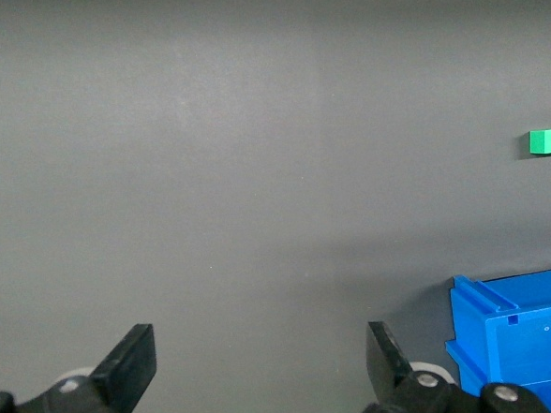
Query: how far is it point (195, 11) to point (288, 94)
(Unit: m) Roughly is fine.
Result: The vector from point (195, 11) to point (288, 94) has a length of 0.18 metres.
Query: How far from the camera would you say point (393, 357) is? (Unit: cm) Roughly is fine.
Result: Measured from the camera, point (393, 357) is 12 centimetres away.
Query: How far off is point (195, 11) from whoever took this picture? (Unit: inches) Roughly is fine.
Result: Along the camera's viewing axis, point (195, 11) is 21 inches out.
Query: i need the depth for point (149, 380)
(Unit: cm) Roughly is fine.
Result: In this image, the depth of point (149, 380) is roughly 14 centimetres.
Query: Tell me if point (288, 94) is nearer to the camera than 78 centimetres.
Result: yes
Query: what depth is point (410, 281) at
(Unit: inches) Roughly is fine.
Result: Seen from the camera, point (410, 281) lies at a depth of 24 inches.
